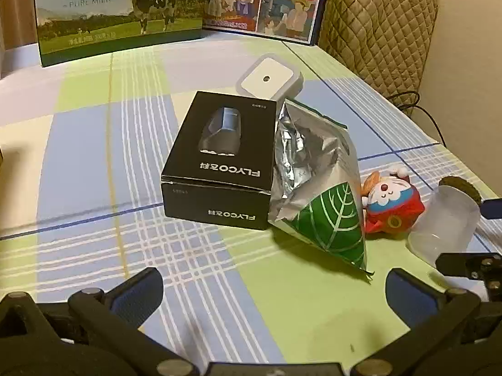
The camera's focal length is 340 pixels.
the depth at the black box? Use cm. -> About 24.3 centimeters.
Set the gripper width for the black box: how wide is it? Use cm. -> About 7.8 centimeters.
